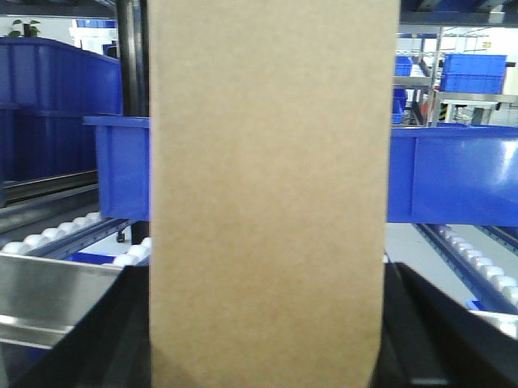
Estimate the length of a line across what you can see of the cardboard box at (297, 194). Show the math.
Actual size ≈ 4.6 cm
Endpoints: (152, 194), (386, 194)
Size in the image = 386 - 152 = 234 px
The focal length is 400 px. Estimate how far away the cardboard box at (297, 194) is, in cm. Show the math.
Distance from the camera = focal length · actual size / size in the image = 400 · 4.6 / 234 = 7.9 cm
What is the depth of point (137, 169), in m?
0.641
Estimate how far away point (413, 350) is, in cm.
7.6
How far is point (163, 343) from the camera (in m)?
0.083
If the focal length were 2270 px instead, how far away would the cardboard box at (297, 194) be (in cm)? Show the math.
Distance from the camera = focal length · actual size / size in the image = 2270 · 4.6 / 234 = 44.6 cm
